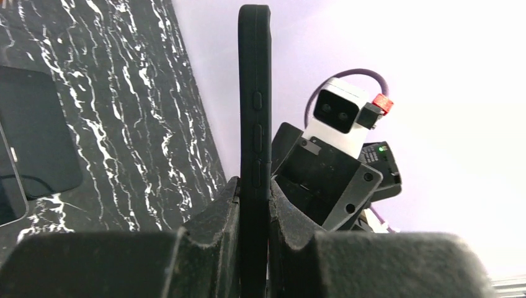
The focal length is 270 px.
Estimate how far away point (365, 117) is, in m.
0.244
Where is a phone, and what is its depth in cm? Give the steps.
Location: (254, 43)
Opposite edges: (241, 151), (270, 151)
Apparent size = 270 - 241 = 29 px
Actual size ≈ 1.1 cm
Distance from the camera = focal length × actual size / apparent size = 270 × 1.1 / 29 = 10.2 cm
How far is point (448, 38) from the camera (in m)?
0.622
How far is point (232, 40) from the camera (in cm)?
76.5
